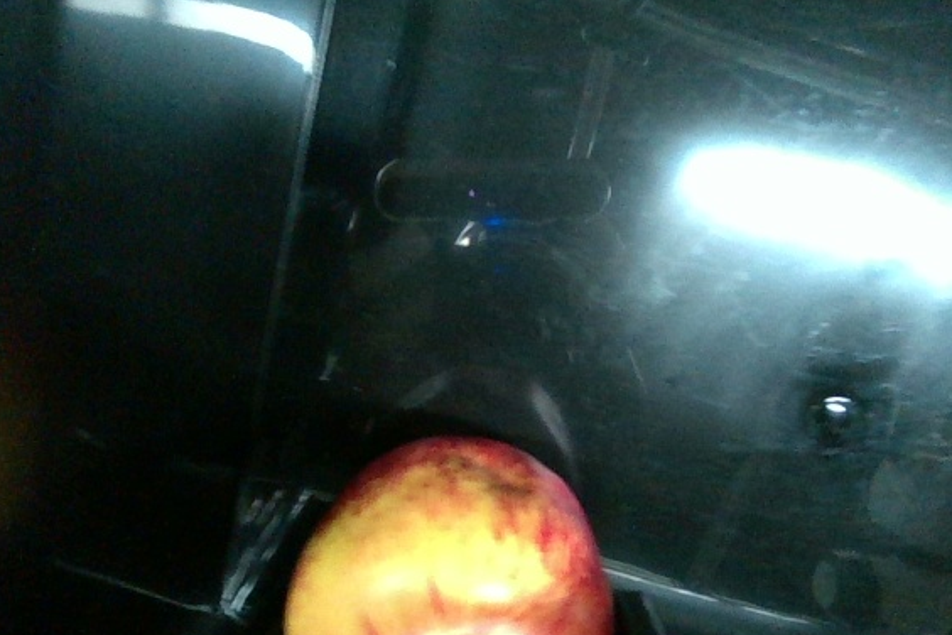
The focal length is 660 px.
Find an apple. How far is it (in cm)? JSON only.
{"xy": [448, 613], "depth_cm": 11.7}
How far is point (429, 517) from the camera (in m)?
0.124
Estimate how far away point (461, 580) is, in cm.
11.8
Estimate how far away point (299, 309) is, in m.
0.166
